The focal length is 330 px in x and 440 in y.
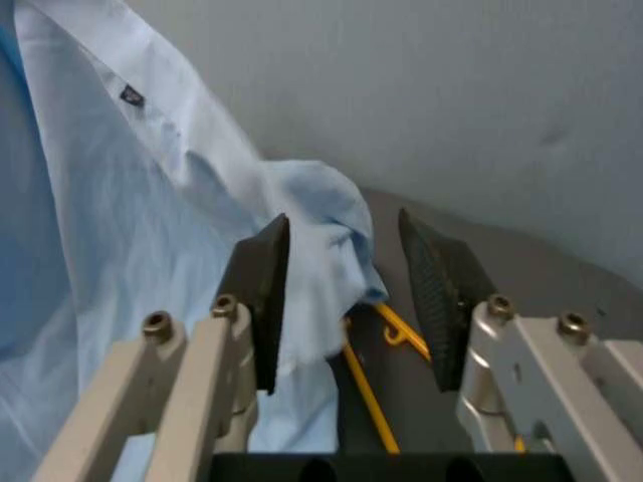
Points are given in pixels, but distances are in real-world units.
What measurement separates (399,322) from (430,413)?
8.7 cm

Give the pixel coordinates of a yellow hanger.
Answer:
[366, 397]

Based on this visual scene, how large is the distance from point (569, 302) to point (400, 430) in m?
0.27

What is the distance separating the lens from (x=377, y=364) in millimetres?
378

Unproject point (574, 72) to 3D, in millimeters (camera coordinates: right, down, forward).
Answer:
(297, -146, 374)

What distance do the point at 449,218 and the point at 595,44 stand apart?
0.763 feet

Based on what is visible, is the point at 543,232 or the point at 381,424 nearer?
the point at 381,424

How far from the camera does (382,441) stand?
330 mm

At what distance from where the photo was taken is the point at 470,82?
427 millimetres

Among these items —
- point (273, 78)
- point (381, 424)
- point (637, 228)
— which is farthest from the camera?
point (273, 78)

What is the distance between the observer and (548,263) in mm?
460

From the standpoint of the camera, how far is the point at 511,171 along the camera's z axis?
45.4 cm

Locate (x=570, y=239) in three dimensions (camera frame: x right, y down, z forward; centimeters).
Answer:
(36.1, -0.1, 46.1)

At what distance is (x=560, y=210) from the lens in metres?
0.45

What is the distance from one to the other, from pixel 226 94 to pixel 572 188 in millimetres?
572

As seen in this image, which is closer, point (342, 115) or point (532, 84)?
point (532, 84)

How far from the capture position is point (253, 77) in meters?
0.57

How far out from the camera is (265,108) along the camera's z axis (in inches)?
23.33
